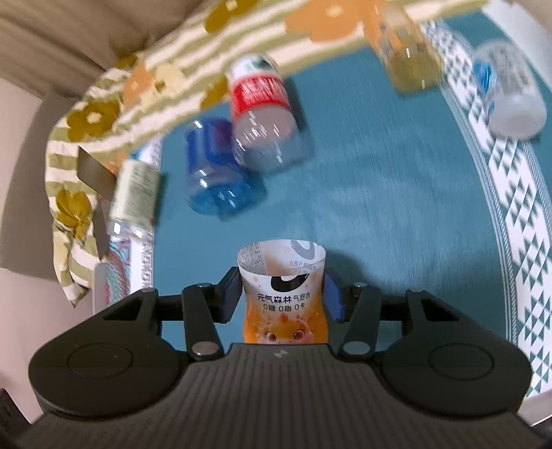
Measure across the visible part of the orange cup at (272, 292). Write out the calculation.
Actual span ≈ 4.0 cm
Opposite edges: (244, 293), (322, 291)
Apparent span = sqrt((322 - 244)^2 + (293 - 291)^2) = 78 px
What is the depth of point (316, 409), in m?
0.038
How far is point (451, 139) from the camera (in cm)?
18.6
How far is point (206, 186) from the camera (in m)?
0.226
